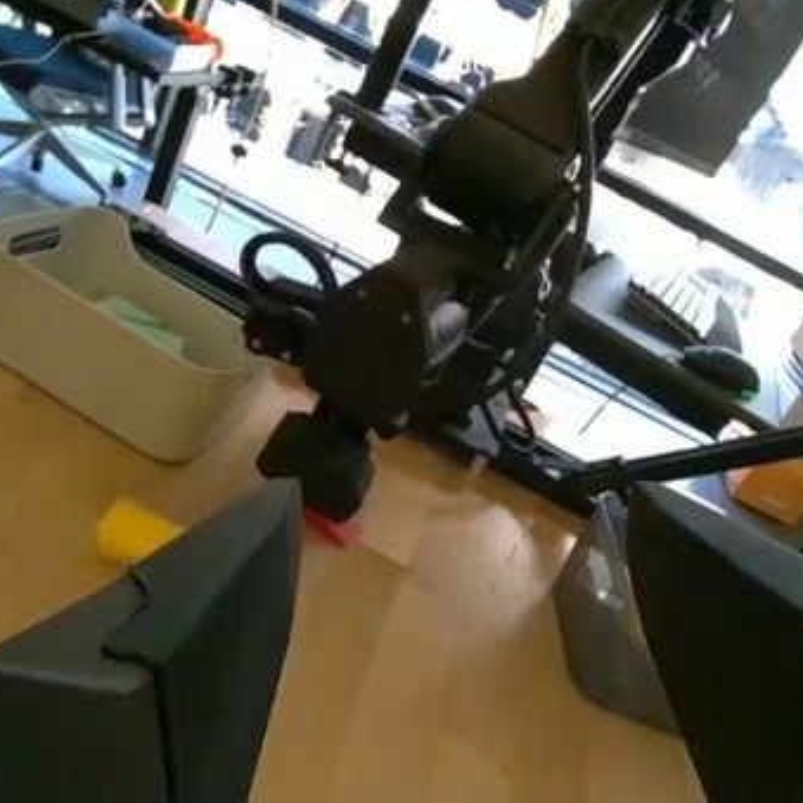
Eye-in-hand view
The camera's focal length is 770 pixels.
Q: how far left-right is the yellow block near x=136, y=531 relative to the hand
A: 15.8 cm to the left
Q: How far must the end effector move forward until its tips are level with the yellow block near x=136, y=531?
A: roughly 29.1 cm
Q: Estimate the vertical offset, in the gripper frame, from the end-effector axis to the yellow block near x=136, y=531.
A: 17.6 cm down
